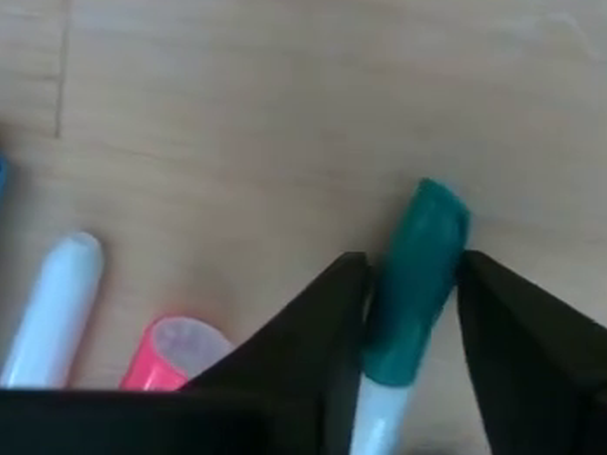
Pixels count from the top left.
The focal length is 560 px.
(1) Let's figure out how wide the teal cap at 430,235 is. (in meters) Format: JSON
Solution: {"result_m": 0.012}
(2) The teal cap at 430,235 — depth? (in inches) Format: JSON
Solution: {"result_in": 3.7}
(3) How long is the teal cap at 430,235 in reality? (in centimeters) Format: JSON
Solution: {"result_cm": 3.6}
